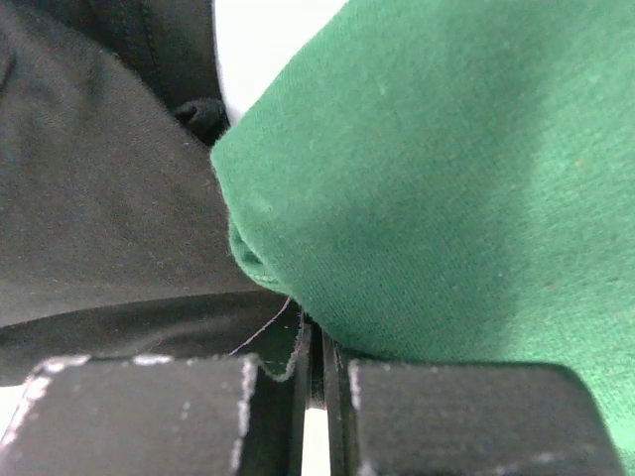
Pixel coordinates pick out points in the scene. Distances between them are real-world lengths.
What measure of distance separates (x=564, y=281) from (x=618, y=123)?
2.6cm

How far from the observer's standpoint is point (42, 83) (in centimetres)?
11.8

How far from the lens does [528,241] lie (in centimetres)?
6.4

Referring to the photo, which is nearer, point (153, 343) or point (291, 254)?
point (291, 254)

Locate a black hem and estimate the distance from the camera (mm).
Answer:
(99,198), 129 mm

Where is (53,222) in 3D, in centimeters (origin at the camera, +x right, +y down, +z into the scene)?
(-9.1, -0.6, 13.0)

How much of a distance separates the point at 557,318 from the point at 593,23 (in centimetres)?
4.6

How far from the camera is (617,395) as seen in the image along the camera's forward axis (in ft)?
0.23

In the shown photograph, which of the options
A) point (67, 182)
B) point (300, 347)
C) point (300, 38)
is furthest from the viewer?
point (67, 182)

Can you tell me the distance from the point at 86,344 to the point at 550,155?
191 millimetres

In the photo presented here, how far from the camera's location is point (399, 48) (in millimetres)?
61

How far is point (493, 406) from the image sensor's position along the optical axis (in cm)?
3.2

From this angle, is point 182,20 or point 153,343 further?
point 153,343

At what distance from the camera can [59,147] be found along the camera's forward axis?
0.12 metres

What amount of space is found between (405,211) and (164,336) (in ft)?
0.44

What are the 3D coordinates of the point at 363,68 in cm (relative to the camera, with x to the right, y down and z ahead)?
(0.7, -2.8, 6.4)

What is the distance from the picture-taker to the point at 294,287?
0.07 meters

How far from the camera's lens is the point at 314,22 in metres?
0.10
